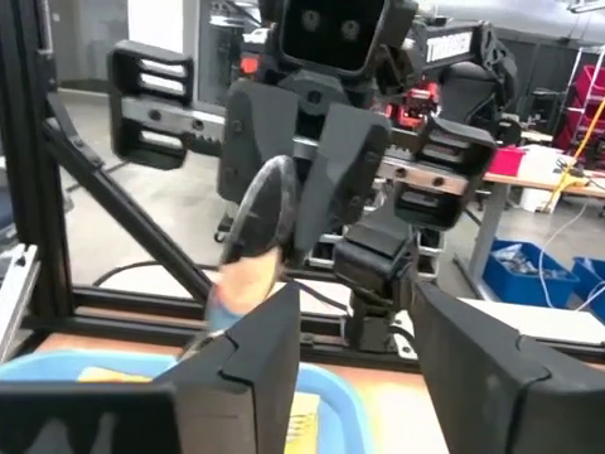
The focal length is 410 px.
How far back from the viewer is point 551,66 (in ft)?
12.37

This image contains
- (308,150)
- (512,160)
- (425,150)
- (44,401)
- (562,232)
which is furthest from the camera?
(562,232)

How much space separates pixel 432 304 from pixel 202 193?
3.37 meters

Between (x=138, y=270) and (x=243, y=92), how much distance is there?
46.9 centimetres

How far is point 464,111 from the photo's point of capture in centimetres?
47.6

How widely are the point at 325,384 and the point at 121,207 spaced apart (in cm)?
26.6

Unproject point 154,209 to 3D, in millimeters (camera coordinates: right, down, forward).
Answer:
(-1044, -119, 2913)

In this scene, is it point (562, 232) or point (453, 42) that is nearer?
point (453, 42)

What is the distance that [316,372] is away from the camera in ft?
1.36

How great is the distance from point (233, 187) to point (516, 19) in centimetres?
518.8

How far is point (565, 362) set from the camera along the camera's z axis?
0.203 feet

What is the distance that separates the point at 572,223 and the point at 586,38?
2.11 m

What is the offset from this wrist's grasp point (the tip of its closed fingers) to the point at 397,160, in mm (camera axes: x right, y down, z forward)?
(36, -54, 103)

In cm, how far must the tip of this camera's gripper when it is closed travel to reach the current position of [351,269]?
32.2

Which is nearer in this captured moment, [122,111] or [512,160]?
[122,111]

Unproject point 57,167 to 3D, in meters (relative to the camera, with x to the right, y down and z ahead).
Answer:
(-0.238, -0.058, 0.401)

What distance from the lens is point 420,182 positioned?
0.701 ft

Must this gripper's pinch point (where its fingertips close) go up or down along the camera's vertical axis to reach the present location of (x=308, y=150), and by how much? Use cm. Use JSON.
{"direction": "up", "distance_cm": 5.3}

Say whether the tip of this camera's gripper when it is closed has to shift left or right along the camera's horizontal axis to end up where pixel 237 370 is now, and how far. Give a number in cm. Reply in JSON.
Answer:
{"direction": "left", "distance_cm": 2.4}

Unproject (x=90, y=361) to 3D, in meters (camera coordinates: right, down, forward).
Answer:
(-0.206, 0.131, 0.400)

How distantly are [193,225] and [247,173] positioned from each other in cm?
265.3

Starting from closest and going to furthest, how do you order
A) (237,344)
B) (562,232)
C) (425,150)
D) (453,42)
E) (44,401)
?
(44,401) < (237,344) < (425,150) < (453,42) < (562,232)

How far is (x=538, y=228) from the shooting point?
351.0 cm

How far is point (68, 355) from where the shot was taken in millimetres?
398

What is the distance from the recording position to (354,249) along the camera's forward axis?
1.384 ft

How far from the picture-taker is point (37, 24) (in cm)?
35.5

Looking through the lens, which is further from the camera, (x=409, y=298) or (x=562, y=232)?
(x=562, y=232)
